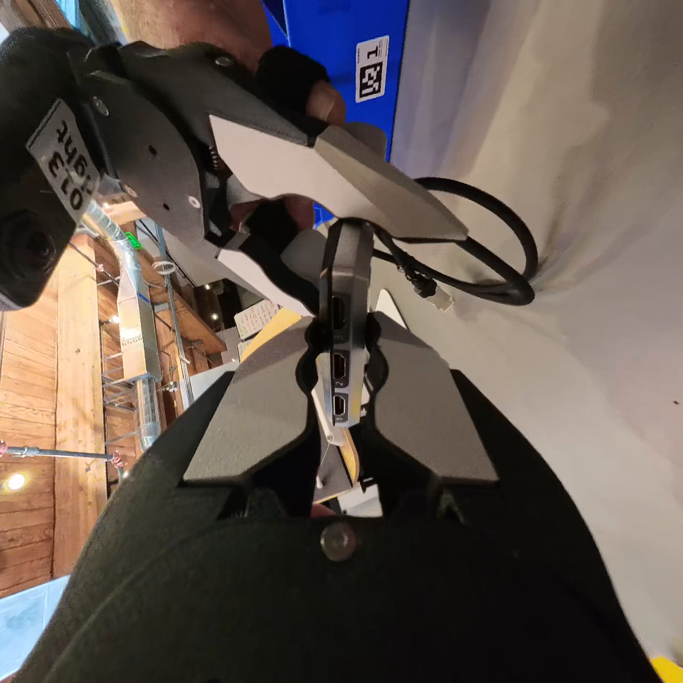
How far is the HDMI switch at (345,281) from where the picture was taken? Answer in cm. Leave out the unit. 9.8
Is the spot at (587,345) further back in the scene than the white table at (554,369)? no
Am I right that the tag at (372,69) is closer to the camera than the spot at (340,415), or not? no
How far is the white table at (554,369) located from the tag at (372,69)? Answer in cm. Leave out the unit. 29.3
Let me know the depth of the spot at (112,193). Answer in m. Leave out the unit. 4.181
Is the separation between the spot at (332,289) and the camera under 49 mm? no
